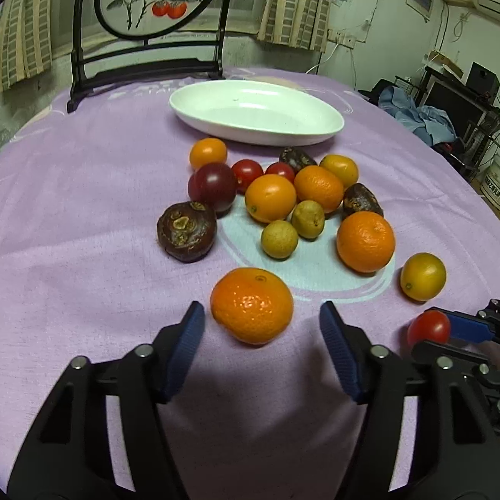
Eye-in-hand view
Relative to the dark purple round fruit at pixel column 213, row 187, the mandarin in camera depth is closer.
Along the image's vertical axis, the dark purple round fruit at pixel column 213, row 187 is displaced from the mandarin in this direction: up.
